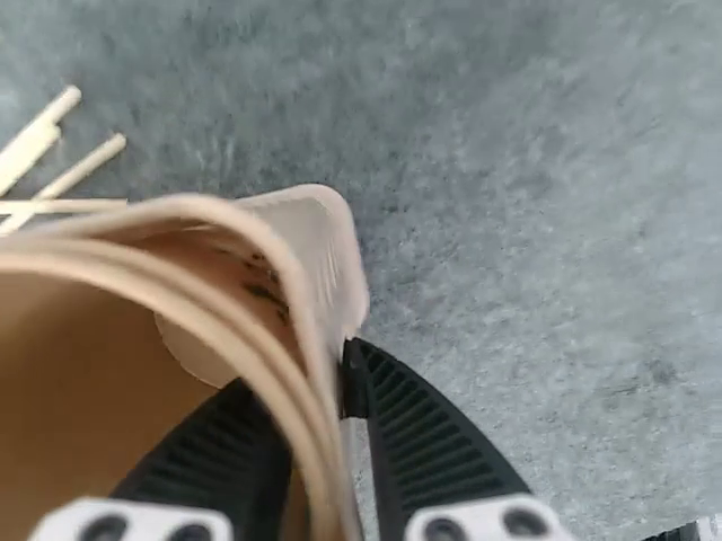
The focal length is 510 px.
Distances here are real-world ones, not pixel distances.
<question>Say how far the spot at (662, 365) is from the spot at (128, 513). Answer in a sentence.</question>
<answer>That's roughly 27.2 centimeters.</answer>
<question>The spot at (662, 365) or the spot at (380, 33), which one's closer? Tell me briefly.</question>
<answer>Should be the spot at (380, 33).</answer>
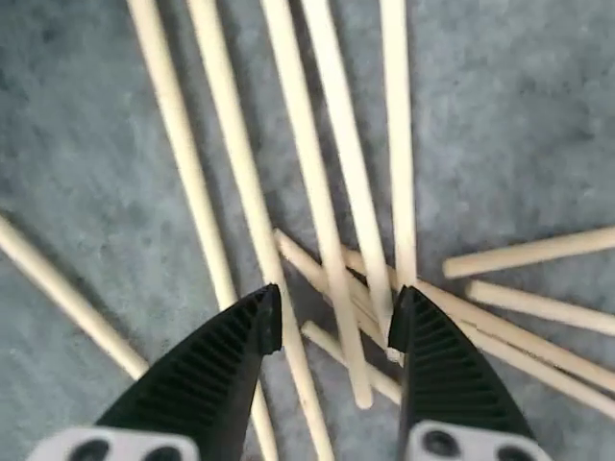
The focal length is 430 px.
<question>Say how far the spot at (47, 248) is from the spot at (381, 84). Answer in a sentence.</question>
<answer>That's roughly 10.2 centimeters.</answer>
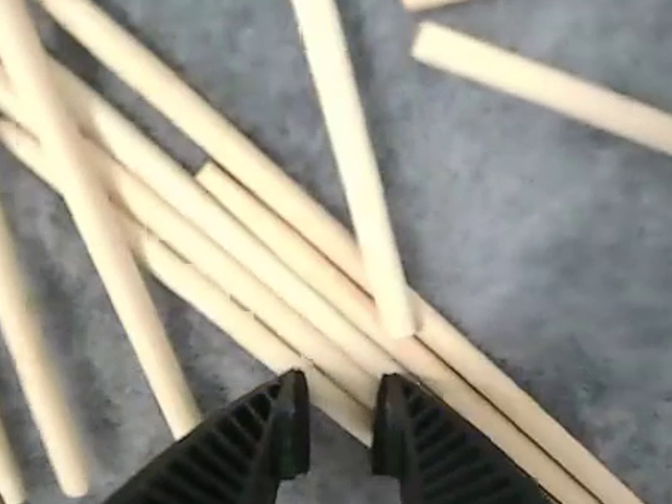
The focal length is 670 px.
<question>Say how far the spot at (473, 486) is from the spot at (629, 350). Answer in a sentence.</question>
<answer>That's roughly 4.6 centimeters.</answer>
